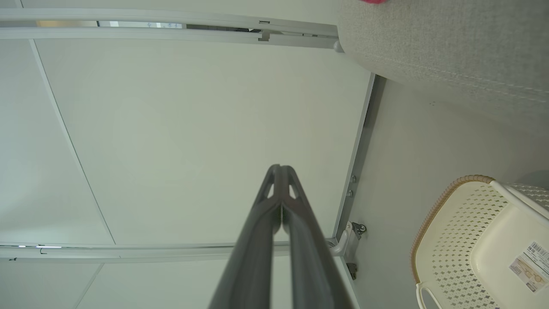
Depth check: is the spot at pixel (129, 268) in front of the spot at pixel (343, 85) from the camera's point of view?
1. Yes
2. No
2.
What's the z-distance of the spot at pixel (47, 228) from the camera?
1. 47.6 cm
2. 211.7 cm
3. 100.4 cm
4. 22.6 cm
3.
Depth estimate for the spot at pixel (194, 211), please.
1. 51.9 cm
2. 13.7 cm
3. 26.7 cm
4. 100.9 cm
4.
Checking: how far is the spot at pixel (102, 36) from my camera right now?
1. 117.8 cm
2. 66.4 cm
3. 37.4 cm
4. 21.1 cm
2.
What is the direct line distance between the spot at pixel (47, 228) and the spot at pixel (440, 295)?
1. 159.4 cm
2. 94.2 cm
1.
From the camera, how far is the spot at pixel (172, 239)?
1. 187.4 cm
2. 107.9 cm
3. 62.1 cm
2.
Need depth of the spot at pixel (440, 295) from the camera.
1. 23.6 cm
2. 41.8 cm
2.
Estimate the true distance between the spot at pixel (129, 268) and the spot at pixel (172, 239).
1. 40.3 cm
2. 22.1 cm
2.
